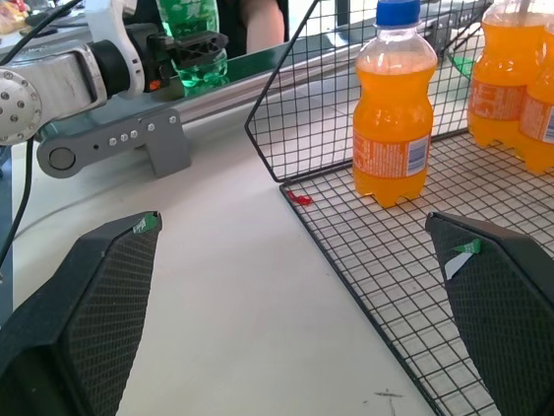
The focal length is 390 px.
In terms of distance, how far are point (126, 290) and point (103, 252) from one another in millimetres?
10

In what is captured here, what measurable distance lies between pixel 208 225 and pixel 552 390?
11.83 inches

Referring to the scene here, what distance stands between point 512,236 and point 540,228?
10.48 inches

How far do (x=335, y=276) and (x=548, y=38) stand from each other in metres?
0.241

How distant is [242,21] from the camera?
745 millimetres

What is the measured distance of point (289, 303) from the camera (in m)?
0.267

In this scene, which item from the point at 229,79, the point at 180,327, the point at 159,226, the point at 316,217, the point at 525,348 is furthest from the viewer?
the point at 229,79

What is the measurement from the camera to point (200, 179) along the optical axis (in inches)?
16.07

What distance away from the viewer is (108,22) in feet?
1.099

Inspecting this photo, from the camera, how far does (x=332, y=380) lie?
221 millimetres

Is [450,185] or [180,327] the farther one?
[450,185]

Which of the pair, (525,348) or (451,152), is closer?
(525,348)

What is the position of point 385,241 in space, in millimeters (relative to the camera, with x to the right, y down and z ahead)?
(84, 25, 304)

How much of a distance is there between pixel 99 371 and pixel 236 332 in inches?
7.66

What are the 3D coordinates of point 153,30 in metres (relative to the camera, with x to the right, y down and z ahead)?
(-0.120, -0.174, 0.371)

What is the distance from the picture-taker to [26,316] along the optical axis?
59mm

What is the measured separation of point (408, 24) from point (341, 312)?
0.649 feet

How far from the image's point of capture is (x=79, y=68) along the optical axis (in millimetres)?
326

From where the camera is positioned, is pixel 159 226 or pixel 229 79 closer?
pixel 159 226

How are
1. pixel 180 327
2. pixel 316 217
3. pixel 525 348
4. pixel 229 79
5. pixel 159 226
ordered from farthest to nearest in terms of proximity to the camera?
pixel 229 79
pixel 316 217
pixel 180 327
pixel 159 226
pixel 525 348

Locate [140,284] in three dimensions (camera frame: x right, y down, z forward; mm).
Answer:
(-30, 17, 84)

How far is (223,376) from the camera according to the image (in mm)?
229

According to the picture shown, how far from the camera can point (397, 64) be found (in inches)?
10.67
